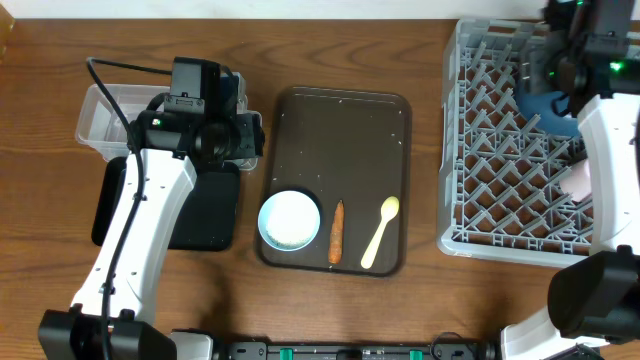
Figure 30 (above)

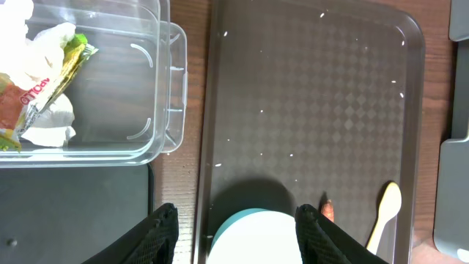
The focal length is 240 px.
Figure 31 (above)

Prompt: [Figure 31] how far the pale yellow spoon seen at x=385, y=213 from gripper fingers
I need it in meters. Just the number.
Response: 0.324

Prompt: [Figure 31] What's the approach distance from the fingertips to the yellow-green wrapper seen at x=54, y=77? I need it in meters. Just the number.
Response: 0.133

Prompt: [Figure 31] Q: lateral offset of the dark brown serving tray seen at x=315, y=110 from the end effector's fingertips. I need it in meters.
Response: 0.103 right

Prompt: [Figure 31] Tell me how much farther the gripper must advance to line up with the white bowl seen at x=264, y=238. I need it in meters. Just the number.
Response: 0.103

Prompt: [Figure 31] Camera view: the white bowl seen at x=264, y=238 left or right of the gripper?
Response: right

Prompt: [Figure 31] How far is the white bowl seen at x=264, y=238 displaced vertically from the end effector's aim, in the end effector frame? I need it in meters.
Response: 0.136 down

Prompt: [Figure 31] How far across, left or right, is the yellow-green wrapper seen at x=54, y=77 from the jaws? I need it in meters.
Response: 0.157 left

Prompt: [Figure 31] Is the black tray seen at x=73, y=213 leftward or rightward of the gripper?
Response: left

